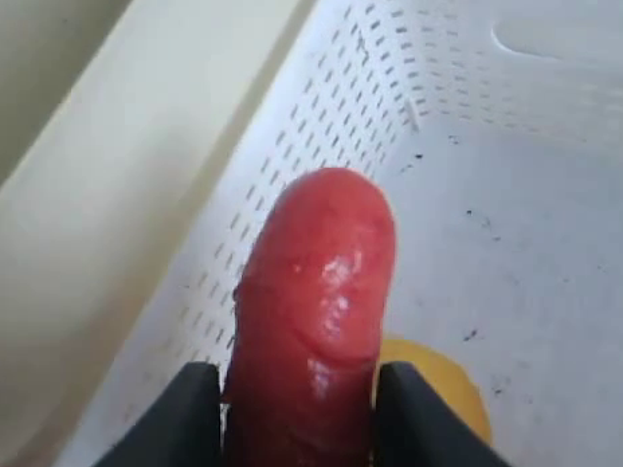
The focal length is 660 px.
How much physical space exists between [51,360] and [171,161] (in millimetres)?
62

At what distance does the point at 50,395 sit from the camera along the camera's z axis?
177mm

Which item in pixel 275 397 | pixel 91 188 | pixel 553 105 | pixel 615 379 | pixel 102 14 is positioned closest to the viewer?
pixel 275 397

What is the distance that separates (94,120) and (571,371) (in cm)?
16.7

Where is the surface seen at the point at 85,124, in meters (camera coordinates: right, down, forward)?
(-0.053, -0.025, 0.153)

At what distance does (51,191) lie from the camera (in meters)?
0.150

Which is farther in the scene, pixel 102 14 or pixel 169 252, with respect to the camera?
pixel 102 14

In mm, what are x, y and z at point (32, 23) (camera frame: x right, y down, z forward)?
(-137, -103, 322)

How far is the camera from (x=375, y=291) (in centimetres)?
10.8

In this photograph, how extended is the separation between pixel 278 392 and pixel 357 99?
156 millimetres

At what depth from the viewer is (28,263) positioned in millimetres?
152

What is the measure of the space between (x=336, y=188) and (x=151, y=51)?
8.0 cm

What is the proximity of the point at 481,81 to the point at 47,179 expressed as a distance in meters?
0.160

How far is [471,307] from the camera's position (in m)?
0.239

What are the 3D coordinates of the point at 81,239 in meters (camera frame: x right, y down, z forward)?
(-0.058, 0.002, 0.164)

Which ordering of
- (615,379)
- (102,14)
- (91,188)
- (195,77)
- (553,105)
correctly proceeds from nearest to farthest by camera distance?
(91,188)
(195,77)
(615,379)
(553,105)
(102,14)

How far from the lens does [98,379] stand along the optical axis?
190mm

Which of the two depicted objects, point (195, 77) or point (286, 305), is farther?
point (195, 77)

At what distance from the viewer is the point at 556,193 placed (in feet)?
0.813

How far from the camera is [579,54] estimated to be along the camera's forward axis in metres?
0.212

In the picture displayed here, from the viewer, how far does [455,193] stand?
0.260m

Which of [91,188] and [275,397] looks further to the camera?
[91,188]

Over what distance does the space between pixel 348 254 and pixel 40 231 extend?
0.082 m
